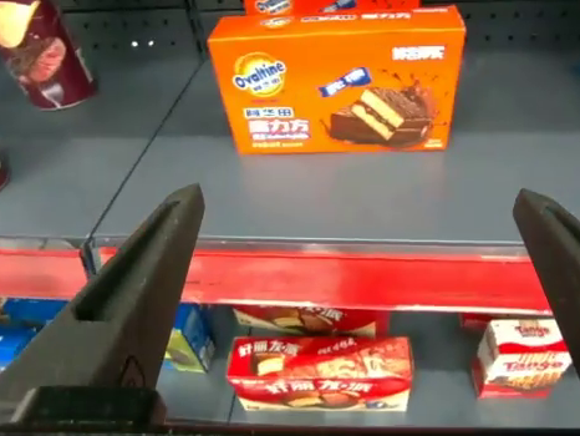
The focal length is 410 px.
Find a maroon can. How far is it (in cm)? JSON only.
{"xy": [18, 16], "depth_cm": 36.1}
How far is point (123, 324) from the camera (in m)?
0.075
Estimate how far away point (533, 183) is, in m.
0.311
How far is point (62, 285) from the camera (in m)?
0.302
